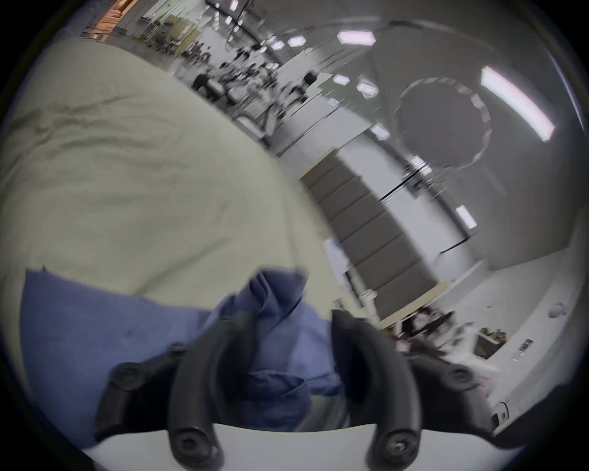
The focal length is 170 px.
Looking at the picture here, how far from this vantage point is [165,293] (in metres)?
0.13

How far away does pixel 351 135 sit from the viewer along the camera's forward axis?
2.42 metres

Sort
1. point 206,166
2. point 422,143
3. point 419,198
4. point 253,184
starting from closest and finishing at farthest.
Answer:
point 206,166, point 253,184, point 422,143, point 419,198

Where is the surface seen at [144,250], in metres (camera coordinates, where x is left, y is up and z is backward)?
(0.148, -0.014, -0.130)

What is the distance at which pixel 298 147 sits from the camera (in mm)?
3052

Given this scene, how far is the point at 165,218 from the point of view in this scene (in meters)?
0.17

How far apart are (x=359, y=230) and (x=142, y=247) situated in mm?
931

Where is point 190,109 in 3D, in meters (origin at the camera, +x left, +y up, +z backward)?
(0.351, 0.430, -0.415)

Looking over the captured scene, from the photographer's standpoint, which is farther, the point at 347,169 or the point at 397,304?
the point at 347,169

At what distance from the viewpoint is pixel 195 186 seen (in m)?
0.25

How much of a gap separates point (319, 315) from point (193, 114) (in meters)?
0.68

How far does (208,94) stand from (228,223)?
3770mm

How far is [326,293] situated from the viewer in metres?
0.44

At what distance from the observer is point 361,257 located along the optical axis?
0.86 meters

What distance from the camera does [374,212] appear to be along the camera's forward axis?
0.89 meters

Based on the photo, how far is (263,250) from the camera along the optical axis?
31.9 centimetres

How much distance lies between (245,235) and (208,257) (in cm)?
10.5

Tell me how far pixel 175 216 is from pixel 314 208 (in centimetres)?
90.1

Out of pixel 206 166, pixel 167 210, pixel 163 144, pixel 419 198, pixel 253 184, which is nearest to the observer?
pixel 167 210

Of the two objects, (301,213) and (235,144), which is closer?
(235,144)

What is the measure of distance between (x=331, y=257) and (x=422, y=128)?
51.21 inches

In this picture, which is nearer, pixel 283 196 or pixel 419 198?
pixel 283 196

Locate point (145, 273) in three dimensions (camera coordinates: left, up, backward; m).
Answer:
(0.137, -0.034, -0.119)
